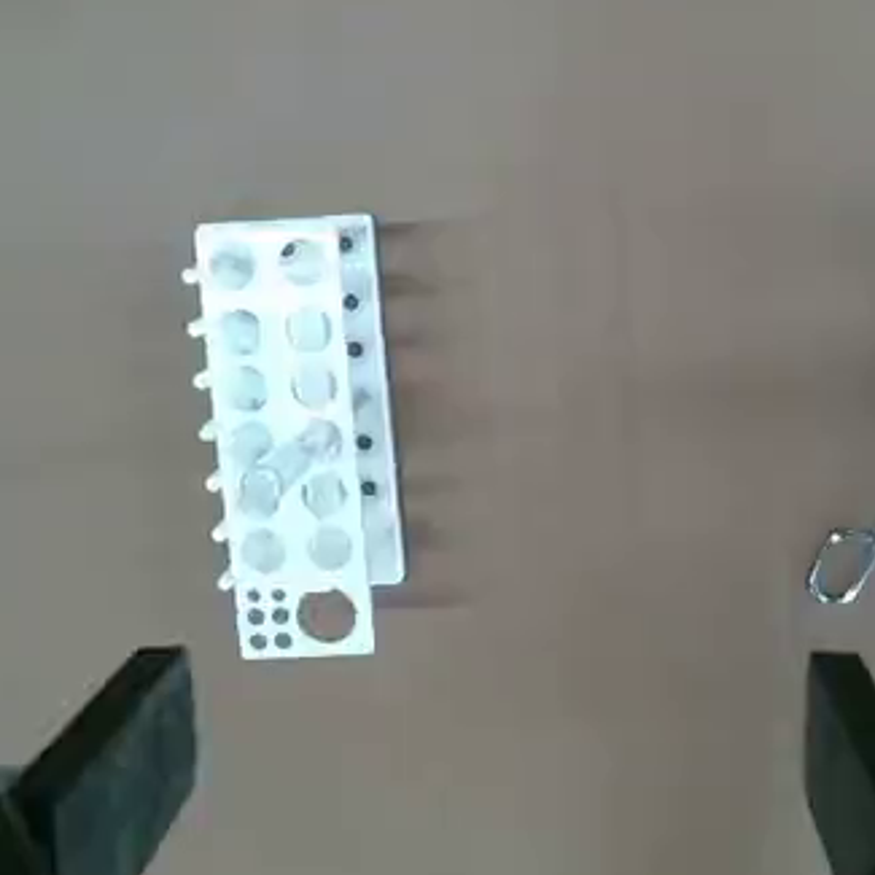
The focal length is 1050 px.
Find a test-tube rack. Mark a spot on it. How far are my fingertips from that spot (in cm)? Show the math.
Where the fingertips would meet: pixel (506, 666), depth ≈ 15.6 cm
Test-tube rack: pixel (300, 432), depth ≈ 52.0 cm
Ahead = object depth − fingertip depth = 52.0 − 15.6 = 36.4 cm
Right of the fingertips ≈ -12.2 cm
Down from the fingertips ≈ 0.2 cm
Distance = √(ahead² + right² + down²) = √(36.4² + (-12.2)² + 0.2²) = 38.4 cm
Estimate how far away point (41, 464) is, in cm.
62.5
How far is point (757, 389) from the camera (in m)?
0.610
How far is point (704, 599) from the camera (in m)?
0.632
